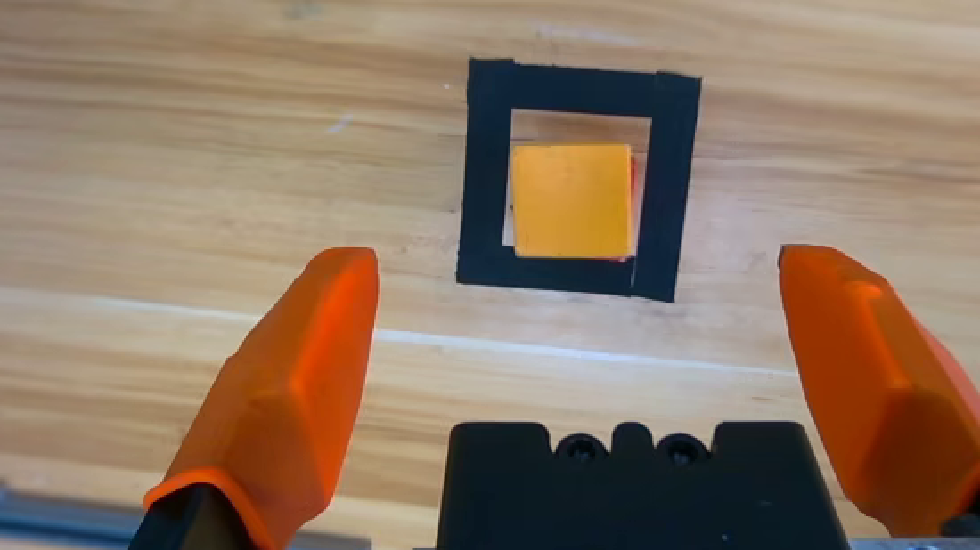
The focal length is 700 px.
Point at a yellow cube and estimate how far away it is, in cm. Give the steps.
Position in the image: (571, 186)
Opposite edges: (514, 202), (631, 202)
Size in the image = 631 - 514 = 117 px
True size ~ 4.0 cm
Depth = focal length * true size / size in the image = 700 * 4.0 / 117 = 23.9 cm
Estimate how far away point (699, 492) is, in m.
0.07
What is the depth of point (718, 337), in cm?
32.5
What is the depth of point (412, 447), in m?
0.35
